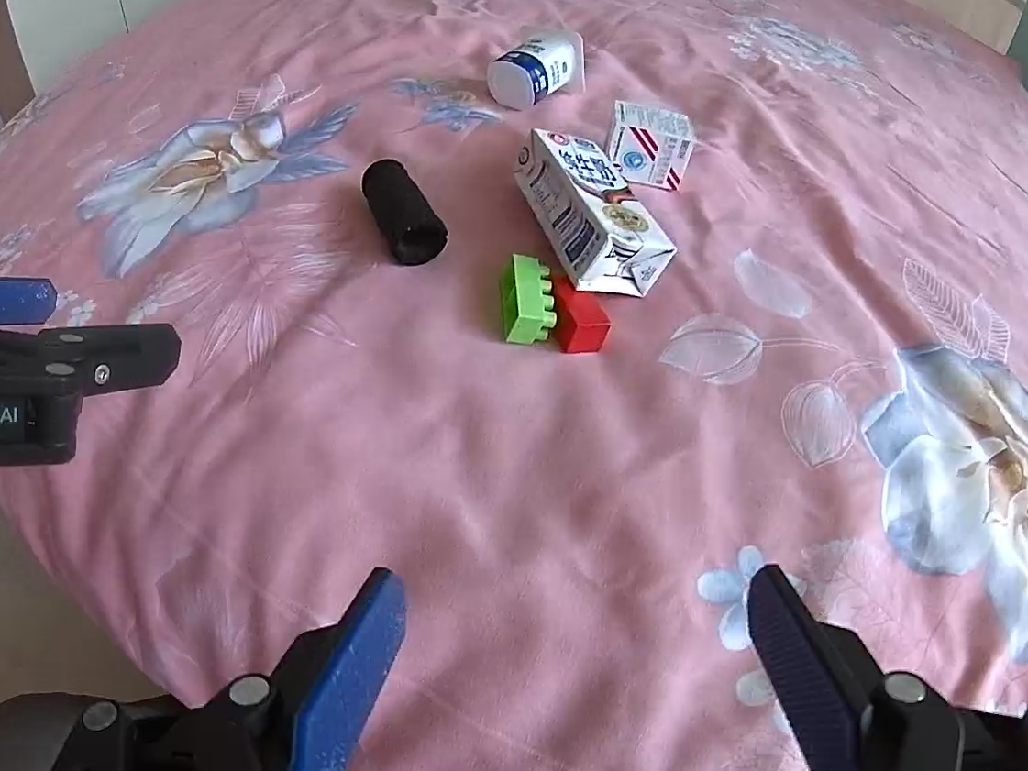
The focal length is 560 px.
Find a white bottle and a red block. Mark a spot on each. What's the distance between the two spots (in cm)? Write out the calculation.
White bottle: pixel (547, 60), depth ≈ 37.4 cm
Red block: pixel (582, 324), depth ≈ 27.3 cm
Gap across the image ≈ 24.3 cm
Depth gap = 37.4 - 27.3 = 10.1 cm
Distance = √(gap across the image² + depth gap²) = √(24.3² + 10.1²) = 26.3 cm
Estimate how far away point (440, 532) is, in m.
0.224
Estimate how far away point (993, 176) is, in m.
0.516
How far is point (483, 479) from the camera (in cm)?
23.9
